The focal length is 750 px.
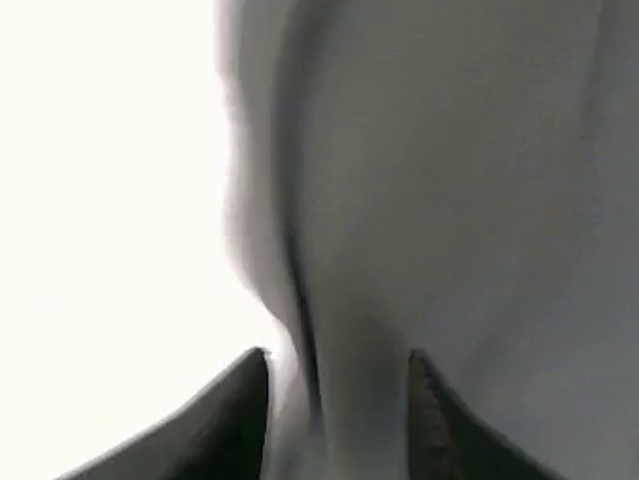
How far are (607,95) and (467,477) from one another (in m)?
0.151

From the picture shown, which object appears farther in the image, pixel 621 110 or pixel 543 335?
pixel 543 335

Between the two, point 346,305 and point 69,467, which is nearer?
point 346,305

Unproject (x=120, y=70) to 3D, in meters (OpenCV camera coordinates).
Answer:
(-0.065, -0.055, 0.249)

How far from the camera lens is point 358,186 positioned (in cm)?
21.3

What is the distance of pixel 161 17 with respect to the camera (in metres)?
0.239

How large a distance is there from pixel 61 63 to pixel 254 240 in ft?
0.282

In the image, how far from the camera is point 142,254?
275 millimetres

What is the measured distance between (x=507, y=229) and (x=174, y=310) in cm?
13.1

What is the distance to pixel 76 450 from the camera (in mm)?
321

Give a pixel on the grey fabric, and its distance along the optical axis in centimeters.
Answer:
(607, 97), 20.2 centimeters

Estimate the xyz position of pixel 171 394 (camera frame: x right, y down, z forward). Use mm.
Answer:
(-59, 62, 298)

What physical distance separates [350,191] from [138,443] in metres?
0.129

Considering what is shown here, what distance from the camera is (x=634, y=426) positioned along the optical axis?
24.4cm

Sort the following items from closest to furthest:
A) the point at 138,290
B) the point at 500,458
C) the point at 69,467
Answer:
the point at 500,458
the point at 138,290
the point at 69,467

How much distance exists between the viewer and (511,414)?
0.245 metres

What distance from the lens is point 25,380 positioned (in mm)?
311

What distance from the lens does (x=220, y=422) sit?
0.102 metres
